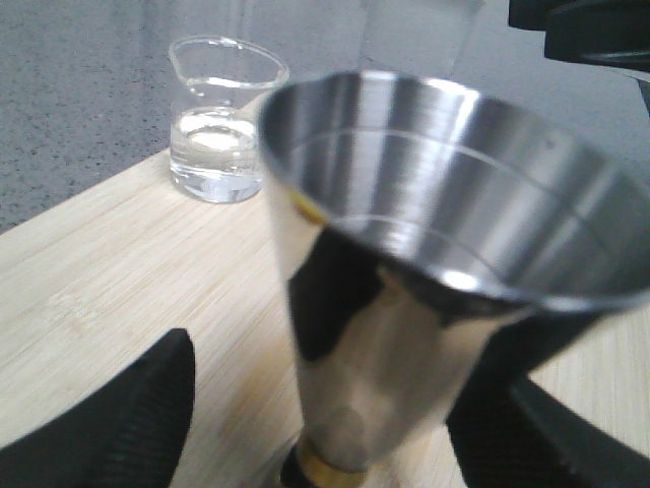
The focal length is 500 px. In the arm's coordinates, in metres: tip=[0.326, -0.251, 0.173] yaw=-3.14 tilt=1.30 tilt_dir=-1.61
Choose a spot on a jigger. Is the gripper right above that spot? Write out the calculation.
Jigger: pixel (441, 218)
Spot straight below the gripper: (290, 468)
Error right in the picture ≈ 0.017 m
Error up in the picture ≈ 0.012 m
Picture right, in the arm's axes = (cos(yaw), sin(yaw)) = (cos(-3.14), sin(-3.14)) = (-1.000, -0.002)
Picture up, in the arm's axes = (-sin(yaw), cos(yaw)) = (0.002, -1.000)
Move = error right * picture right + error up * picture up = 0.017 * (-1.000, -0.002) + 0.012 * (0.002, -1.000) = (-0.017, -0.012) m
Goal = tip + move = (0.326, -0.251) + (-0.017, -0.012) = (0.309, -0.263) m
Length of the move = sqrt((-0.017)^2 + (-0.012)^2) = 0.021 m
Lined up (within 0.02 m)? 0.021 >= 0.02, so no
